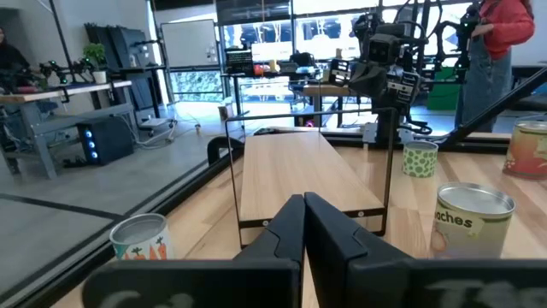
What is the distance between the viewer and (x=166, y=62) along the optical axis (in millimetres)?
4455

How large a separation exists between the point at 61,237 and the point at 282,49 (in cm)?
319.1

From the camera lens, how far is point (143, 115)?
4.209 meters

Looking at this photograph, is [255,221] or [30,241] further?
[30,241]

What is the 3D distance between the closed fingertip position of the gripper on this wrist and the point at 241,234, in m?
0.283

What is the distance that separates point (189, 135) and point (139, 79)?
1241 millimetres

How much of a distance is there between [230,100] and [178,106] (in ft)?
3.330

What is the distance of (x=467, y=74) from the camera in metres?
1.800

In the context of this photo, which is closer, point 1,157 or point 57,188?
point 57,188

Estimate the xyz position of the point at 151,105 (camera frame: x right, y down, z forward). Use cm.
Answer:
(-196.2, -80.3, 434.8)

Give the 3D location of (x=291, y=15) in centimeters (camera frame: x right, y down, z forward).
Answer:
(19.5, -185.5, 363.4)

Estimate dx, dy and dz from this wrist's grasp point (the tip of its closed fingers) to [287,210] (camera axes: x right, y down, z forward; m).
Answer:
(-0.006, -0.002, -0.021)

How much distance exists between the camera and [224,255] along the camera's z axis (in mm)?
372

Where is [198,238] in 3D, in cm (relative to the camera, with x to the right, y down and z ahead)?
(-11.5, 12.1, 41.0)

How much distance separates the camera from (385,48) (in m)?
0.533

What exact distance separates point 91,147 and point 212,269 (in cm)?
346.0

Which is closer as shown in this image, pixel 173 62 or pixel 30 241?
pixel 30 241

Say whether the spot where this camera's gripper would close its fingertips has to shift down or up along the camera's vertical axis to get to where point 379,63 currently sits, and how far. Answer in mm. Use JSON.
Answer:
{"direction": "up", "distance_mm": 204}

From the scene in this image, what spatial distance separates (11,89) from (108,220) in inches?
65.44

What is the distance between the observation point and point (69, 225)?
1934mm

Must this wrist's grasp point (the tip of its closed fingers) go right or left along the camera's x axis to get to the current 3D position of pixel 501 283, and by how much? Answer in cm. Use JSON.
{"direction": "right", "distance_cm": 1.9}

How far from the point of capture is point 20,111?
8.171 ft

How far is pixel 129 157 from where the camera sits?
10.326ft

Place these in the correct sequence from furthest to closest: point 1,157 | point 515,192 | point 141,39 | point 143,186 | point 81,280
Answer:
point 141,39 → point 1,157 → point 143,186 → point 515,192 → point 81,280

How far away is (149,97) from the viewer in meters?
4.315

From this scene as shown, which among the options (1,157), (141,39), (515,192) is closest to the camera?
(515,192)

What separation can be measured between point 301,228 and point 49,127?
3.384 m
